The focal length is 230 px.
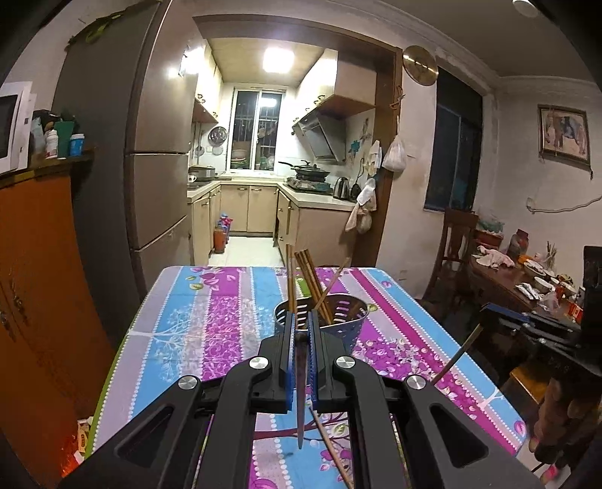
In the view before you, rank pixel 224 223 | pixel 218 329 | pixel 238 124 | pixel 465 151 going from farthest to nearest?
pixel 238 124
pixel 224 223
pixel 465 151
pixel 218 329

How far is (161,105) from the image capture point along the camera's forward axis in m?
0.65

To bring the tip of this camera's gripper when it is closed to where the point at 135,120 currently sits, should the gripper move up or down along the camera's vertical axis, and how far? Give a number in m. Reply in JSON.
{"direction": "up", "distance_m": 0.490}

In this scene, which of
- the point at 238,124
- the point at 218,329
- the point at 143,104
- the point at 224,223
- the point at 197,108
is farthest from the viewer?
the point at 238,124

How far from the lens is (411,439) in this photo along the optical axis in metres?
0.05

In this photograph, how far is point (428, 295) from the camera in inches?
76.89

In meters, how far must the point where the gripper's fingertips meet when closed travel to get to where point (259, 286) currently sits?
0.53

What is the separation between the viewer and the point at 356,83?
4.650ft

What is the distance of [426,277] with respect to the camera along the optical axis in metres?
1.95

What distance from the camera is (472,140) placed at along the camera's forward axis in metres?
1.59

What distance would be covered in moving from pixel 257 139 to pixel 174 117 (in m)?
2.77

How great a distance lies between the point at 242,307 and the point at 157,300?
230mm

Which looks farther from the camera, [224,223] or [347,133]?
[224,223]

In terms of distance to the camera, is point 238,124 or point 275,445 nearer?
point 275,445

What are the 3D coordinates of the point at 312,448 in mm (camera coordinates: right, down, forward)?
(18, 276, 248)

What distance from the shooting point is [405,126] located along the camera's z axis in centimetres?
134.5

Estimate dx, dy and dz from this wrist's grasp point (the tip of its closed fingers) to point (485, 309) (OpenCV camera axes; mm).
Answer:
(162, 11, 19)

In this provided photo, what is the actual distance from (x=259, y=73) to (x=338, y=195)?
2146 mm

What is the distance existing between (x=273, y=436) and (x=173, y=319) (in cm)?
34.5

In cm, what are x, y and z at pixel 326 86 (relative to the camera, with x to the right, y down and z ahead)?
(22.4, -144.3, 157.5)

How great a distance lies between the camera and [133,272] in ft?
2.41

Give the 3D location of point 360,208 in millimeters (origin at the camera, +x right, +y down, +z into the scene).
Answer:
(445, -354, 1650)

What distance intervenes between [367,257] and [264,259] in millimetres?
1270

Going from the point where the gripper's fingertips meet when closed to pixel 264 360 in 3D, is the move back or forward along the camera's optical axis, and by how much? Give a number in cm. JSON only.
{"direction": "back", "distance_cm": 5.0}

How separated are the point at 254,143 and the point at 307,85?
1.38 m

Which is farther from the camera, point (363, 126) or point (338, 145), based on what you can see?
point (338, 145)

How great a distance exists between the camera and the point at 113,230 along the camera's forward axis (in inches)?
25.86
